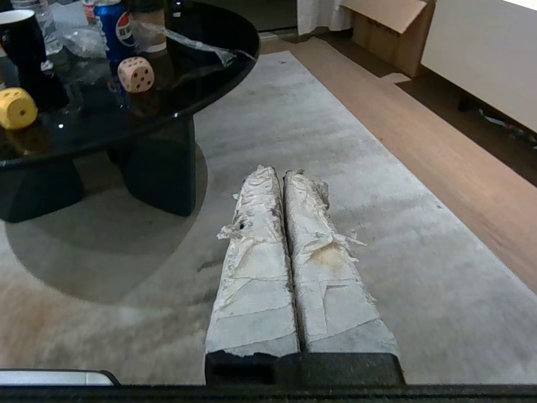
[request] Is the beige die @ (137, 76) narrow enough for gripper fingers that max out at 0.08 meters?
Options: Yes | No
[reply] Yes
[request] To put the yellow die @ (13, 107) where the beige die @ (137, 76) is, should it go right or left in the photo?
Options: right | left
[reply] right
